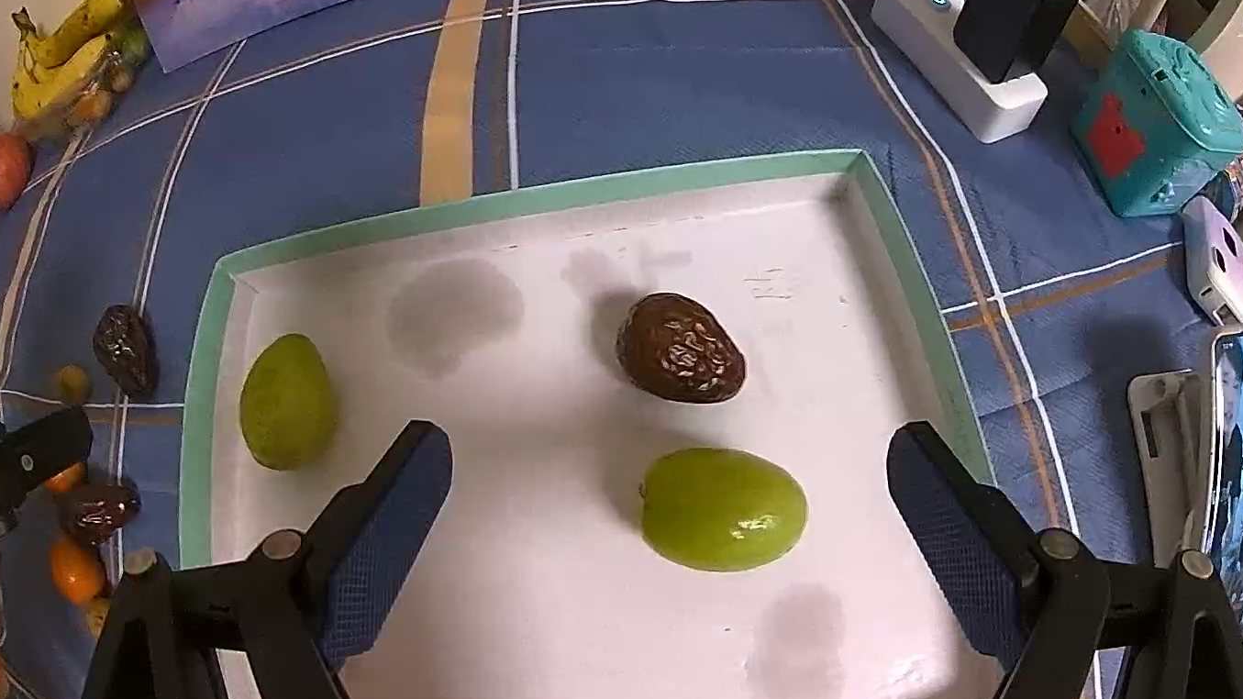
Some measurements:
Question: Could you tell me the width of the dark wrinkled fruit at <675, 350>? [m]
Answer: roughly 0.045 m

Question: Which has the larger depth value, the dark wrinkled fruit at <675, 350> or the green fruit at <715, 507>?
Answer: the dark wrinkled fruit

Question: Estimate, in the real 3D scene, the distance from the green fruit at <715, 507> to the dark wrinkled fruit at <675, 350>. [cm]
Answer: roughly 5.4 cm

